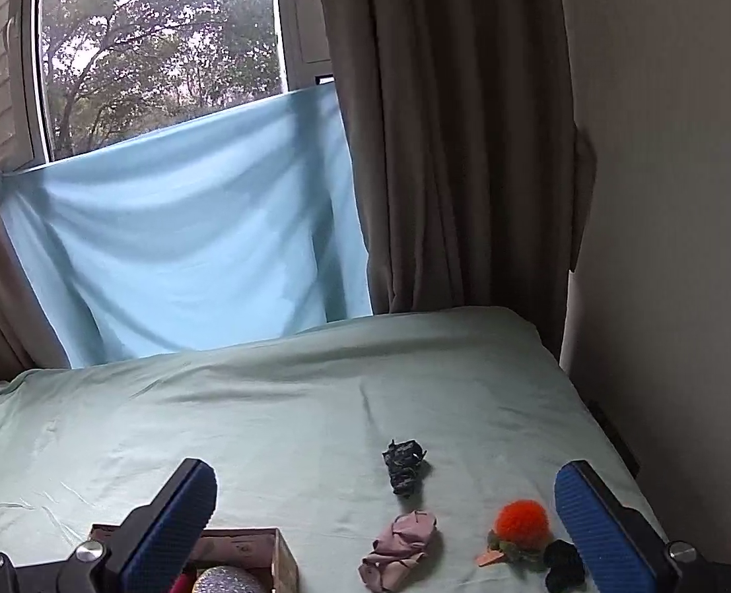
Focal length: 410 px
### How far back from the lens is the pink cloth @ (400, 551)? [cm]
About 44.7 cm.

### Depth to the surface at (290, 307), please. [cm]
It's roughly 118.8 cm from the lens.

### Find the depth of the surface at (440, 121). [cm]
Estimated at 82.9 cm.

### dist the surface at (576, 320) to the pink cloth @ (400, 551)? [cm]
About 74.4 cm.

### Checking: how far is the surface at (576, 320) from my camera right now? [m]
Roughly 0.935 m from the viewpoint.

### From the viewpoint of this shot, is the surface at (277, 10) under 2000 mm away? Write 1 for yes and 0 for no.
1

